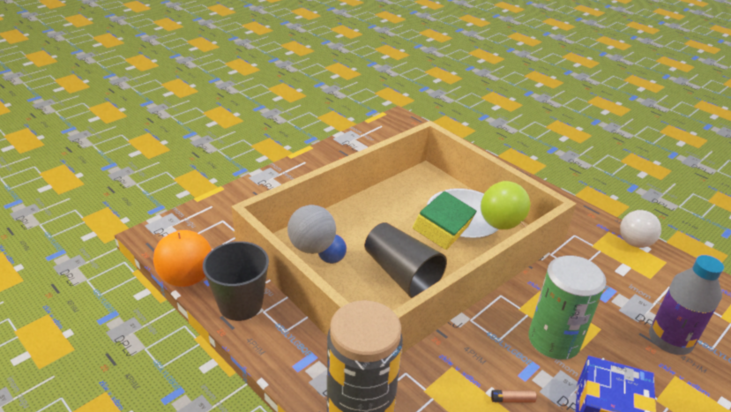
Looking at the surface at (220, 122) and the can seen at (566, 307), what sits nearer the lens is the can seen at (566, 307).
Looking at the ball seen at (640, 228) and the bottle seen at (688, 306), what sits nearer the lens is the bottle.
Looking at the cup seen at (406, 258) and the surface at (399, 120), what sits nearer the lens is the cup seen at (406, 258).
Looking at the surface at (370, 256) and the surface at (679, 303), what sits nearer the lens is the surface at (679, 303).
Looking at the surface at (278, 277) and the surface at (479, 189), what sits nearer the lens is the surface at (278, 277).
In camera coordinates, the surface at (652, 301) has a depth of 87.1cm.
The ball seen at (640, 228) and the bottle seen at (688, 306) are 19.6cm apart.
distance from the can seen at (566, 307) to the cup seen at (406, 258) is roughly 20.8cm
